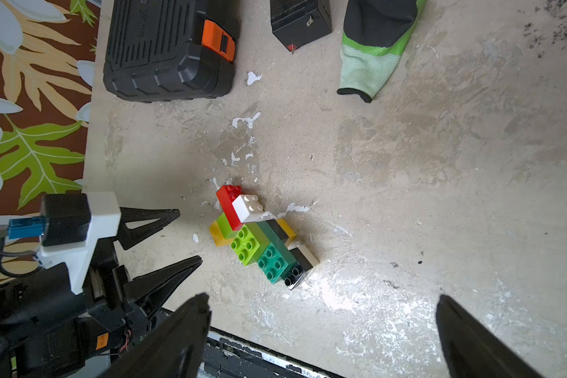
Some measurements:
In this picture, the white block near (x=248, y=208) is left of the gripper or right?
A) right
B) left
B
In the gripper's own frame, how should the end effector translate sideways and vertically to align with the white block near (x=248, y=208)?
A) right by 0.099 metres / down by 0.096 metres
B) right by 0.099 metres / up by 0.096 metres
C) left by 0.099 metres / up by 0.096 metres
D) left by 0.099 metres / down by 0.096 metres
D
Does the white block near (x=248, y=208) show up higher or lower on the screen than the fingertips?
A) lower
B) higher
B
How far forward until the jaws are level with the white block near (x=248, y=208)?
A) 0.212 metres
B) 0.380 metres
A
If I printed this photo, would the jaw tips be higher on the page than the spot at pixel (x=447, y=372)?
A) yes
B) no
A
